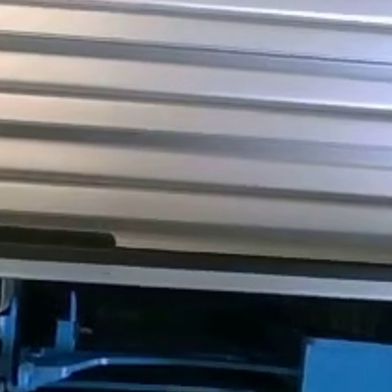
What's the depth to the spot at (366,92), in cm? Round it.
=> 36cm
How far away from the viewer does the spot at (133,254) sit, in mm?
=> 162mm
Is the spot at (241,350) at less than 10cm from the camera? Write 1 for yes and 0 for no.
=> 0
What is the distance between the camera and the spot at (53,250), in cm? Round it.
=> 16cm
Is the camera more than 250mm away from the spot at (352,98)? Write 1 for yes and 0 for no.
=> 1
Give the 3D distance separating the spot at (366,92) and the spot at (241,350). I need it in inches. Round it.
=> 7in
